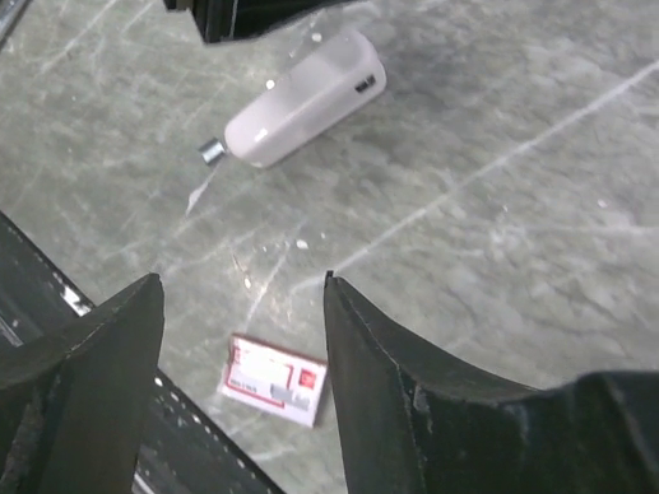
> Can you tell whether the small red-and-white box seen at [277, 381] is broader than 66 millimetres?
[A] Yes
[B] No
[B] No
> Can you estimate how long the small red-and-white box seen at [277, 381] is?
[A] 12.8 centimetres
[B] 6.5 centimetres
[B] 6.5 centimetres
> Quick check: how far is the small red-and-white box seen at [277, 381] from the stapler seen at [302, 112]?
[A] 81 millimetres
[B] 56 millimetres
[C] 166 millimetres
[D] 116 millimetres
[C] 166 millimetres
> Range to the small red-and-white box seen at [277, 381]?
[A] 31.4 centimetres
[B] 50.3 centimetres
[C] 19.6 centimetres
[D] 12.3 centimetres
[A] 31.4 centimetres
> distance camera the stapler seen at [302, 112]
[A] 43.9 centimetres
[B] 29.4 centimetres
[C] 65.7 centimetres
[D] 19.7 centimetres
[B] 29.4 centimetres
